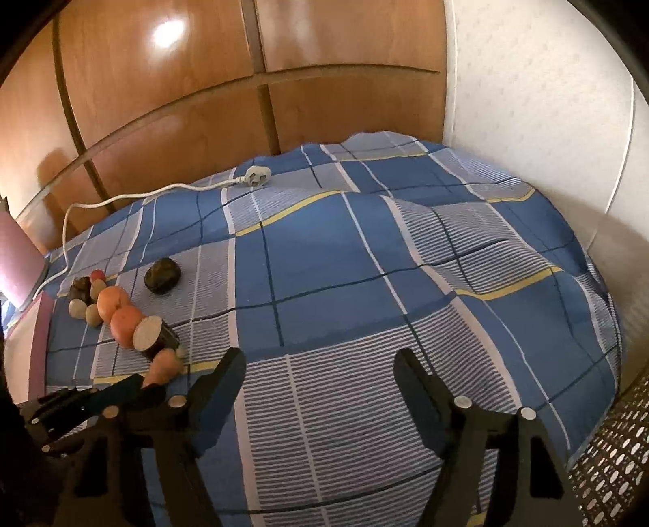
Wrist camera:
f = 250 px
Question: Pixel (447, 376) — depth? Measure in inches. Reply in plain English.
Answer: The estimated depth of pixel (447, 376) from the camera is 5.6 inches.

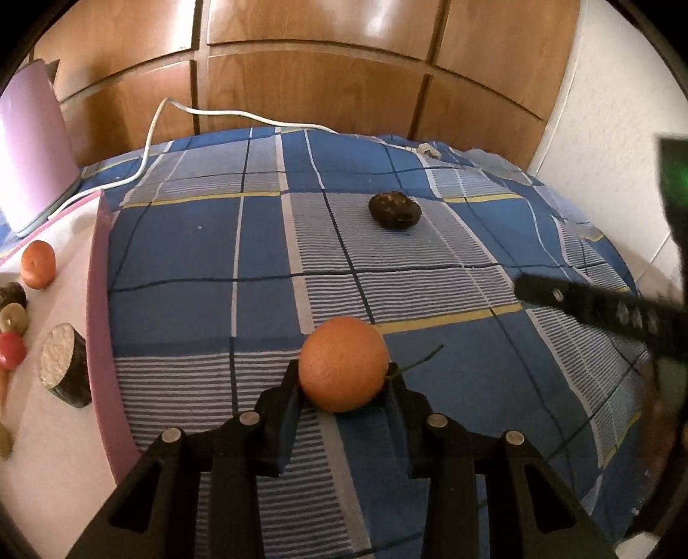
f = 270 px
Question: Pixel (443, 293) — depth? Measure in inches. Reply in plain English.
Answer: The estimated depth of pixel (443, 293) from the camera is 6.8 inches.

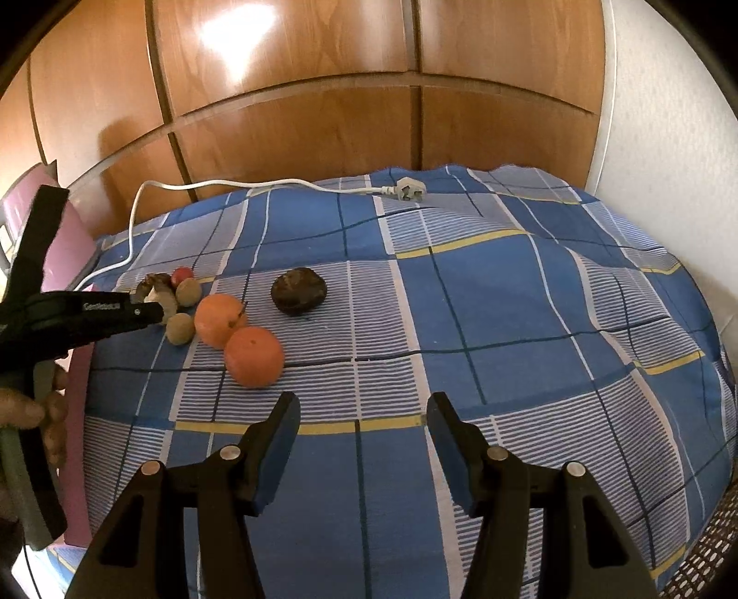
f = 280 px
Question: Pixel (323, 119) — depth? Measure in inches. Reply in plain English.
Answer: The estimated depth of pixel (323, 119) from the camera is 13.2 inches.

